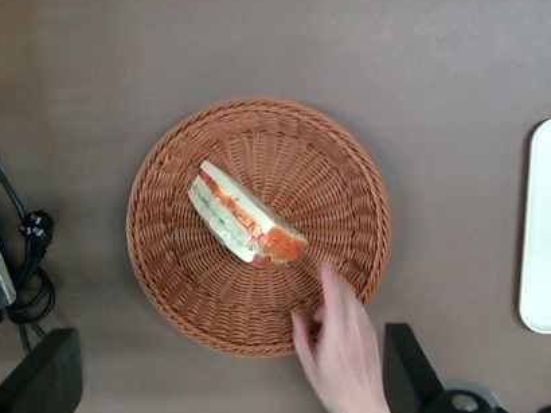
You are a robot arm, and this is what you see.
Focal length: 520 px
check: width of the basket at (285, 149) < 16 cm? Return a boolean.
false
